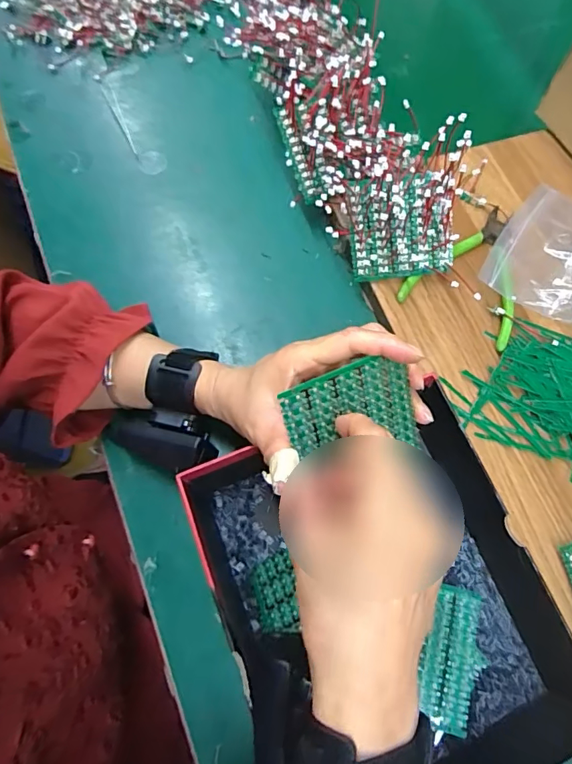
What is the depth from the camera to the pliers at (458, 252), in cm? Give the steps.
Edge pixels: (496, 208), (497, 353)
Physical size parallel to the image plane ≈ 13.2 cm
Apparent size = sqrt((497 - 496)^2 + (353 - 208)^2) = 145 px
Focal length ≈ 480 px
Depth = focal length * physical size / apparent size = 480 * 13.2 / 145 = 43.7 cm
